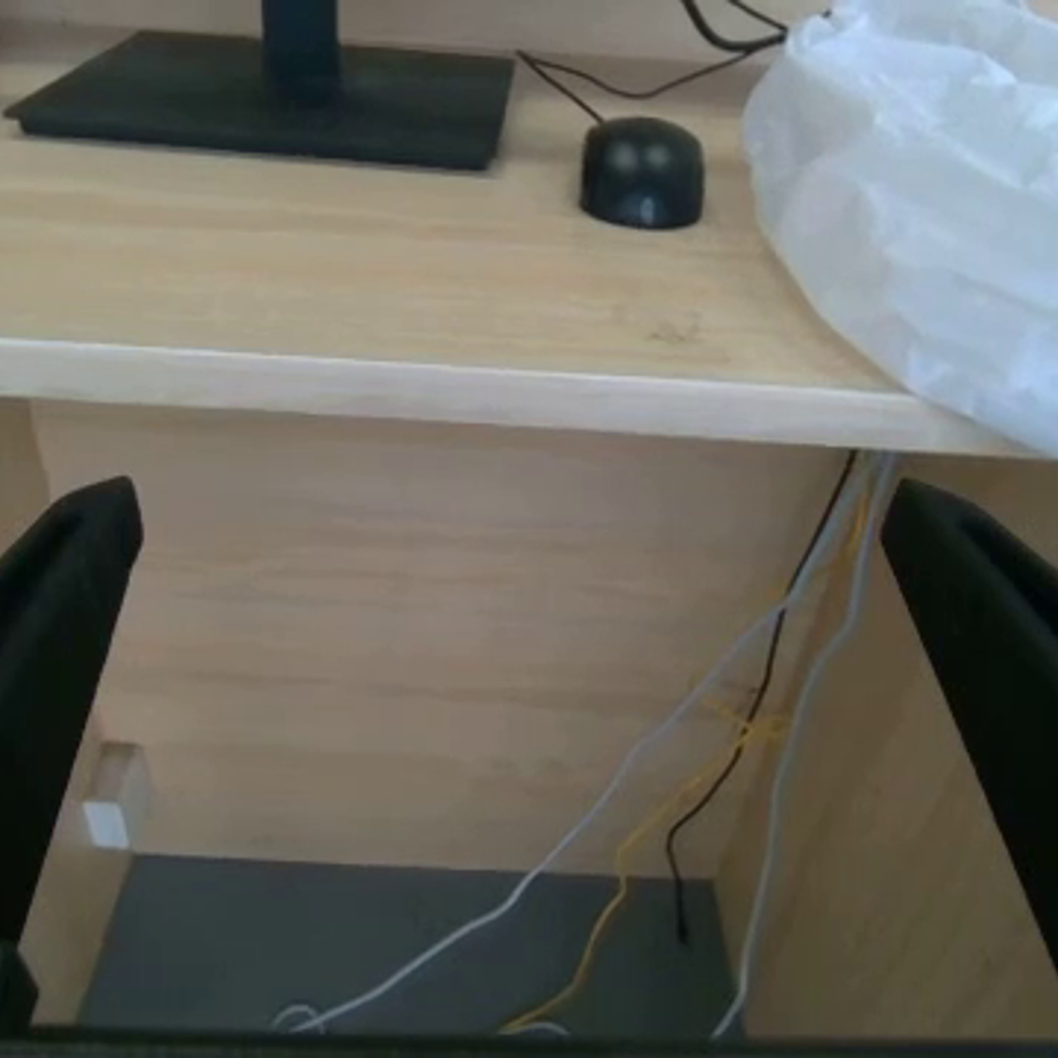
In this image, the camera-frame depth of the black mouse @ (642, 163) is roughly 38.7 cm.
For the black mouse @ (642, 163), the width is 5.0 cm.
